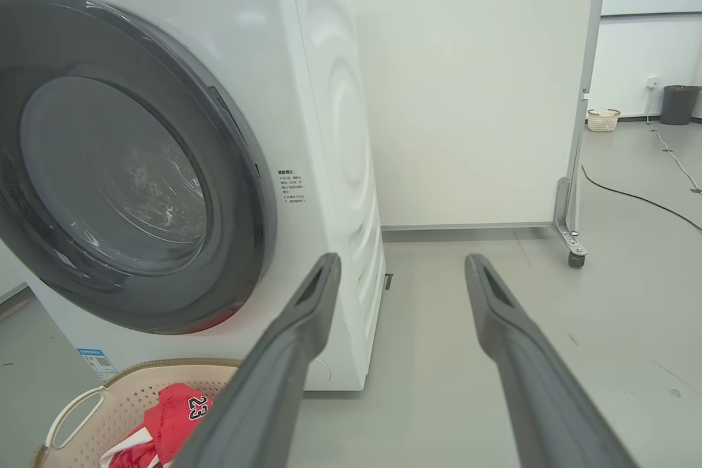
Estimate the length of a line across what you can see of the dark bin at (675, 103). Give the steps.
Actual span ~ 24.4 cm
Edge pixels: (662, 102), (694, 106)
Apparent span = sqrt((694 - 662)**2 + (106 - 102)**2) = 32 px
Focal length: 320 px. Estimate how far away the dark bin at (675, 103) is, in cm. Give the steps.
Depth = focal length * actual span / apparent span = 320 * 24.4 / 32 = 244.0 cm
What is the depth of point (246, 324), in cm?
55.2
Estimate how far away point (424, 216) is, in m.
1.114
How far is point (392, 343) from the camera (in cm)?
77.7
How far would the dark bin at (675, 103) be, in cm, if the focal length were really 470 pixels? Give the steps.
Depth = focal length * actual span / apparent span = 470 * 24.4 / 32 = 358.4 cm
